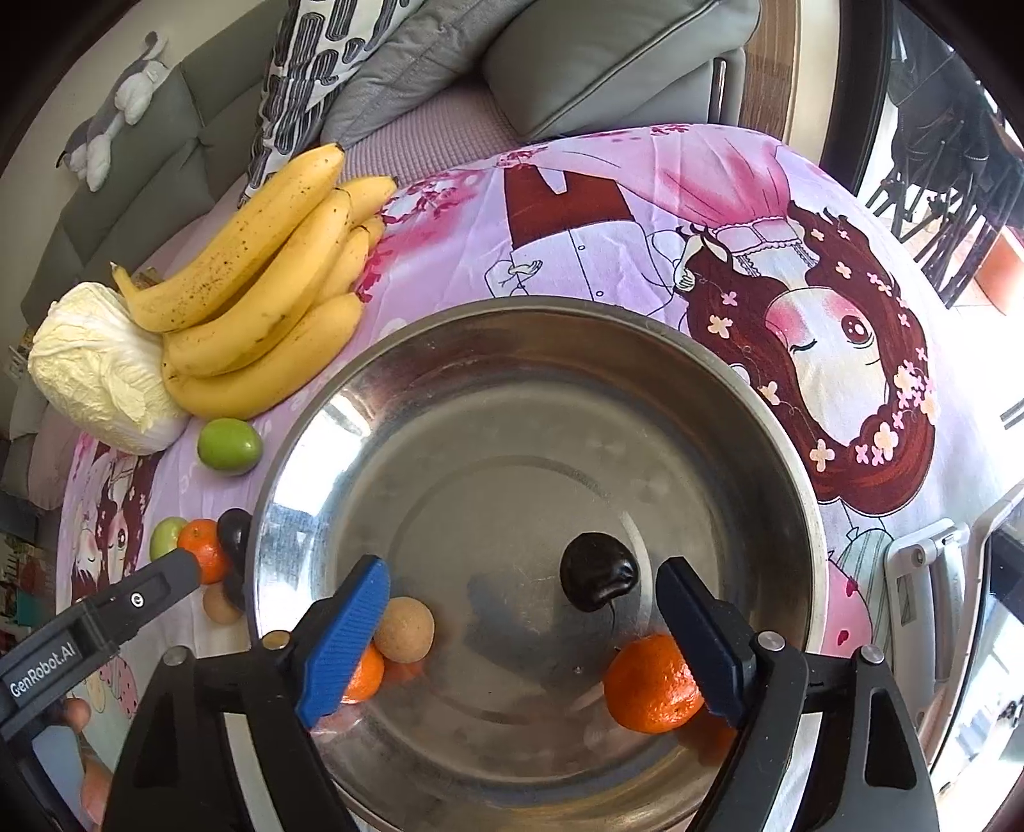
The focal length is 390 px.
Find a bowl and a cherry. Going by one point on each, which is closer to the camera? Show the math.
Bowl: at (448, 359), depth ≈ 17.7 cm
Cherry: at (599, 570), depth ≈ 13.3 cm
Compare the depths: 13.3 < 17.7
Closer to the camera: cherry
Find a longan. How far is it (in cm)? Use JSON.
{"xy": [404, 629], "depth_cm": 13.7}
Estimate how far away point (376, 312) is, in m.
0.231
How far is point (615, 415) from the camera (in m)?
0.166
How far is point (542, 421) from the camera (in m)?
0.175
